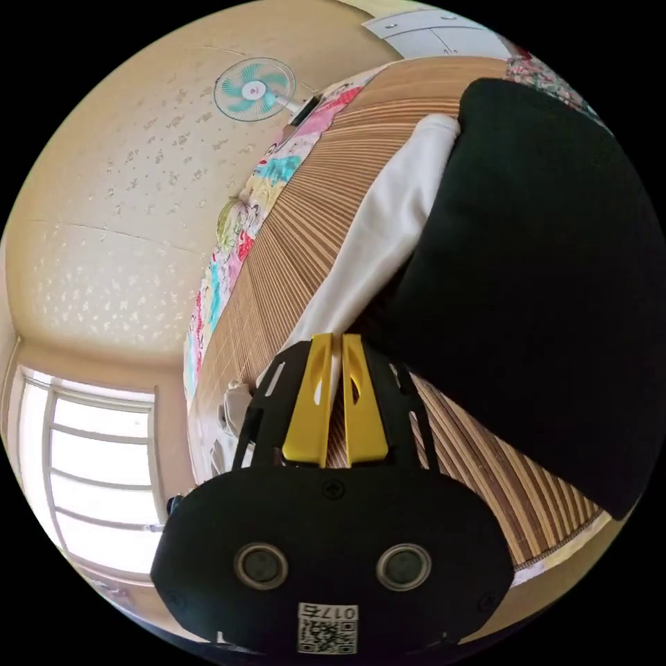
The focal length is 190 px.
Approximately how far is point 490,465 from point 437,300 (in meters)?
0.15

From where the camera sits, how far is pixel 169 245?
3.361ft

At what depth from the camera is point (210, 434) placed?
705 mm

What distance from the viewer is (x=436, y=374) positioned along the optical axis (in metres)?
0.14

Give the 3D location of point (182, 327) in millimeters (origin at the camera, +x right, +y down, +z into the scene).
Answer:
(-1472, -126, 1563)

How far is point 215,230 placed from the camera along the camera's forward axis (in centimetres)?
113.3

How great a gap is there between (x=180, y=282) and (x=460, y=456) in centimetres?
187.1

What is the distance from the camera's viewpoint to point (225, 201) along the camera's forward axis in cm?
101.3

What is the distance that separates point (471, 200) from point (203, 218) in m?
1.56

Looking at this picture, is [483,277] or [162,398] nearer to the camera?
[483,277]

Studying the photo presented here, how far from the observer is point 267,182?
65.4 centimetres

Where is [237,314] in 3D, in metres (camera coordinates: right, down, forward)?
(-0.312, -0.084, 0.583)

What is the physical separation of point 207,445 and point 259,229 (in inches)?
39.02

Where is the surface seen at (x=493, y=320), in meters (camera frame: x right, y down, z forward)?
(0.116, -0.014, 0.113)

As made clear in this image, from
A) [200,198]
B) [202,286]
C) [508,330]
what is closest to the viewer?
[508,330]

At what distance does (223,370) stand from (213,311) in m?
0.42

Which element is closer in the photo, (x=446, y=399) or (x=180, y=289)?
(x=446, y=399)

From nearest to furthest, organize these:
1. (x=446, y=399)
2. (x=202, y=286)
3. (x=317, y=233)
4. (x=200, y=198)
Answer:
(x=446, y=399) → (x=317, y=233) → (x=200, y=198) → (x=202, y=286)

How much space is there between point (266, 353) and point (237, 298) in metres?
0.33

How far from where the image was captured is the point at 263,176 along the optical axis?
2.441ft

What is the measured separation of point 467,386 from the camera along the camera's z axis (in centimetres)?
12.6

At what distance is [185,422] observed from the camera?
5.120 ft

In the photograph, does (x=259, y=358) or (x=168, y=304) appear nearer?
(x=259, y=358)
